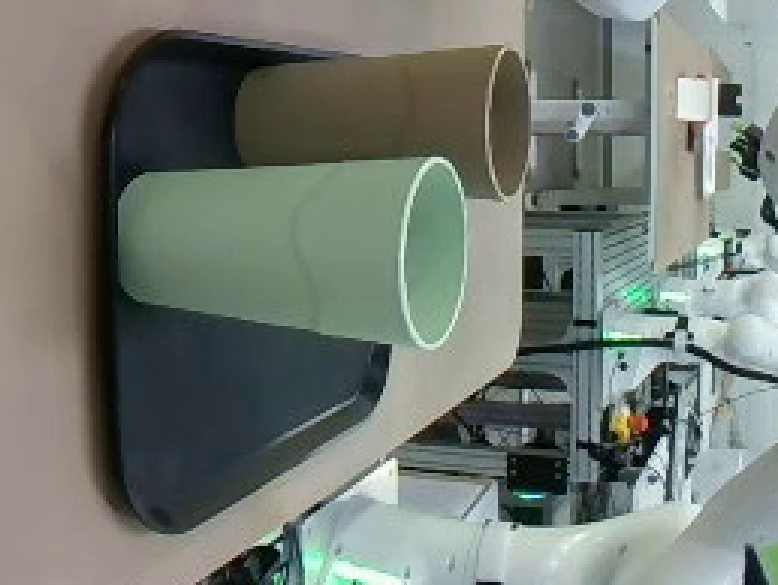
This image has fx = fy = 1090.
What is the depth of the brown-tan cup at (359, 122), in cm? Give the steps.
Physical span ≈ 16.4 cm
Opposite edges: (236, 122), (529, 122)
Span in the image = 529 - 236 = 293 px
Distance from the camera = focal length × physical span / span in the image = 1090 × 16.4 / 293 = 61.0 cm
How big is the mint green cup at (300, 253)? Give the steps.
Physical span ≈ 16.2 cm
Opposite edges: (119, 253), (465, 253)
Span in the image = 465 - 119 = 346 px
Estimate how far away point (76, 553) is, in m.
0.49
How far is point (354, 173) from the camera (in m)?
0.46
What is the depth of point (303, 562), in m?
1.00
